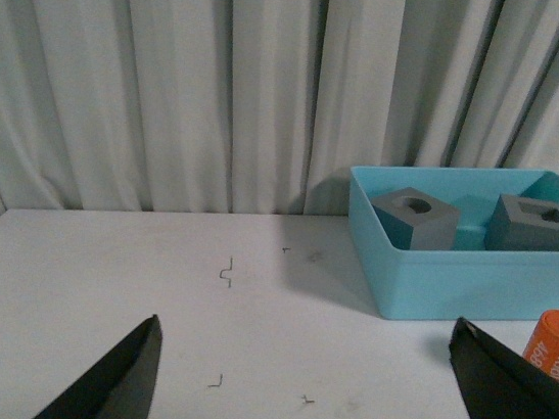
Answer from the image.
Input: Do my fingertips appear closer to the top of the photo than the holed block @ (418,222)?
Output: No.
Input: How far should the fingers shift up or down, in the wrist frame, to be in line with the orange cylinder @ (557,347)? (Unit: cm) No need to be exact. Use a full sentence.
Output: In the eye-in-hand camera, the up/down gap between the gripper's aim and the orange cylinder @ (557,347) is 19 cm down.
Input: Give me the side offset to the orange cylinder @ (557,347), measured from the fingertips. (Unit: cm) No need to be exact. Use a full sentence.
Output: The lateral offset of the orange cylinder @ (557,347) from the gripper fingertips is 25 cm right.
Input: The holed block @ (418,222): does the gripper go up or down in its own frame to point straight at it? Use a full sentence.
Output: For pointing at the holed block @ (418,222), the required vertical shift in gripper coordinates is down.
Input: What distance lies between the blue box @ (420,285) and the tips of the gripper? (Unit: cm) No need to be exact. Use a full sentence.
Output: Measured at the fingertips, my distance to the blue box @ (420,285) is 38 cm.
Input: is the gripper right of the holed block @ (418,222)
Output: No.
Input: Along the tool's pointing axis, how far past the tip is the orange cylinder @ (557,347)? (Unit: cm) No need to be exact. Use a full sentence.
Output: Depth-wise, along the approach, the orange cylinder @ (557,347) lies in front of the fingers by 18 cm.
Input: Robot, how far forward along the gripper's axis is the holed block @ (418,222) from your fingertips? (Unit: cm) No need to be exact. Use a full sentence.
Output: Along the gripper's pointing direction, the holed block @ (418,222) lies ahead of the fingertips by 37 cm.
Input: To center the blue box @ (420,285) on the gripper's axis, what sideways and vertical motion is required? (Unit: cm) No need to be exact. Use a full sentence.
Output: The in-plane displacement from the gripper axis to the blue box @ (420,285) amounts to 17 cm right and 20 cm down.
